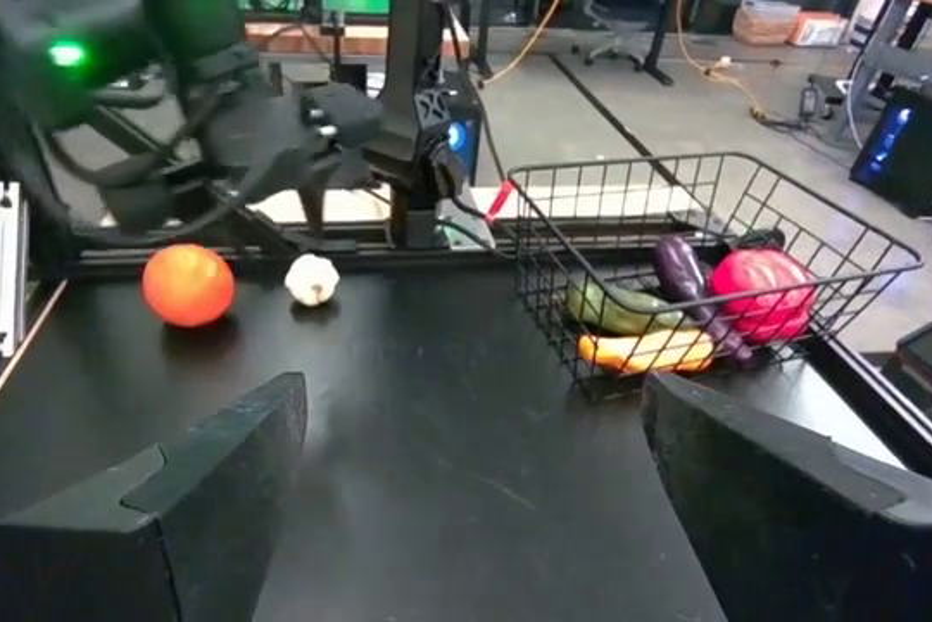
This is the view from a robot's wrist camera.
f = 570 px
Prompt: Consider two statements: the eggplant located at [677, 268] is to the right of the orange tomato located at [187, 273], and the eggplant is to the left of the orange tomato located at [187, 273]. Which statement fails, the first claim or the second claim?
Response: The second claim

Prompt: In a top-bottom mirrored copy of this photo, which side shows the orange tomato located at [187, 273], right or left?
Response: Left

